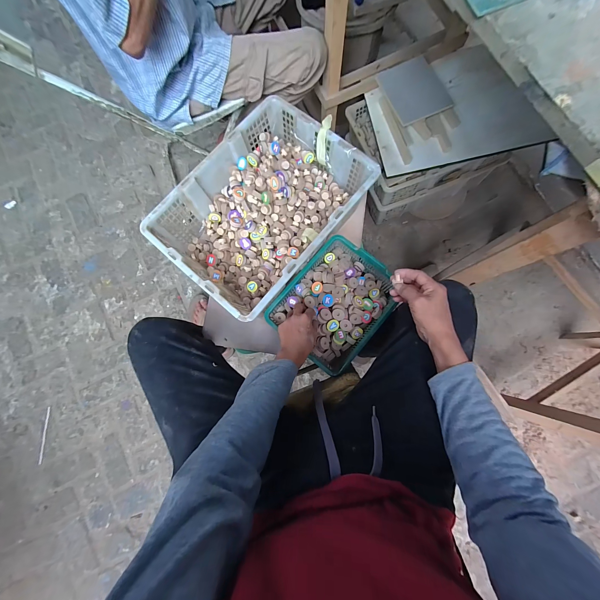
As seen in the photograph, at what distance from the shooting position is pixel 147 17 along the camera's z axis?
1.522ft

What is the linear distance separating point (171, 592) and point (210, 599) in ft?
0.110

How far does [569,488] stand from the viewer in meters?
0.846

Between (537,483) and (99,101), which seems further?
(99,101)

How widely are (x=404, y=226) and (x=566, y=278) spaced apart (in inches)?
21.31

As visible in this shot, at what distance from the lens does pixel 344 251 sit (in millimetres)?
675

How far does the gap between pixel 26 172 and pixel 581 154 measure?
1.826 meters

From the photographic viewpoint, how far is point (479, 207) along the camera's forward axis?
3.404ft

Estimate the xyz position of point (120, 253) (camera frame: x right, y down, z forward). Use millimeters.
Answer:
(-763, -198, 1071)

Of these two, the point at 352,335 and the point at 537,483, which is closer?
the point at 537,483

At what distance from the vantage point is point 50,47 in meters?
1.229

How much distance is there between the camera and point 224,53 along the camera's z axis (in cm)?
60.1

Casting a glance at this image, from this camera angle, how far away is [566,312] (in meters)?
0.940

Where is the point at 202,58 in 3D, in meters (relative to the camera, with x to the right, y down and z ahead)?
(-0.229, -0.569, 0.595)

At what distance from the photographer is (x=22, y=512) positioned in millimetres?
928

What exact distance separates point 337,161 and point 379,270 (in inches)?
11.54

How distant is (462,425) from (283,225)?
54.9 centimetres

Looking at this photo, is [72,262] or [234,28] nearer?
[234,28]

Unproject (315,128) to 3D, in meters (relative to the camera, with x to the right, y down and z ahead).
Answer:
(0.038, -0.420, 0.617)

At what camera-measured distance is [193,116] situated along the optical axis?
677 mm

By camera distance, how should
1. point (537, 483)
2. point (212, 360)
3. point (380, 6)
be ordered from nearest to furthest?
point (537, 483)
point (212, 360)
point (380, 6)

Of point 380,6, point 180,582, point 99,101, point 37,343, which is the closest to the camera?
point 180,582

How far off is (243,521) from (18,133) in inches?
72.61
